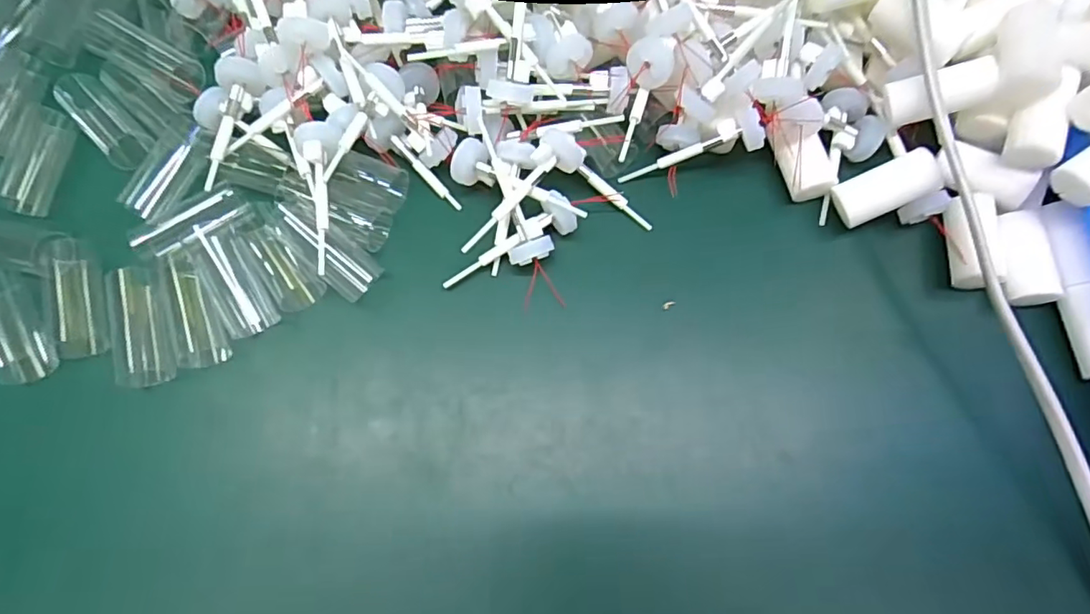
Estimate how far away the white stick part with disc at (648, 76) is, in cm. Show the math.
Endpoints: (633, 43), (623, 162)
Actual span ≈ 5.2 cm
Apparent span = √((633 − 623)² + (162 − 43)²) = 119 px
Focal length ≈ 560 px
Distance from the camera = focal length × actual span / apparent span = 560 × 5.2 / 119 = 24.5 cm
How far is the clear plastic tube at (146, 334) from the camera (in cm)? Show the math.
Endpoints: (130, 266), (147, 387)
Actual span ≈ 5.3 cm
Apparent span = √((147 − 130)² + (387 − 266)²) = 122 px
Distance from the camera = focal length × actual span / apparent span = 560 × 5.3 / 122 = 24.3 cm
